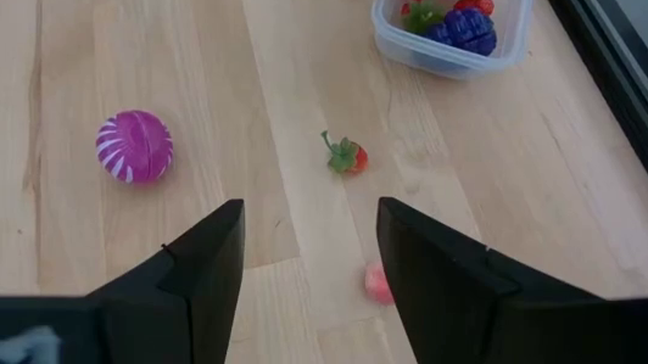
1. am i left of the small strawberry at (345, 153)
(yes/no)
yes
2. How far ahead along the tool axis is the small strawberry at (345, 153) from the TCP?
Approx. 0.191 m.
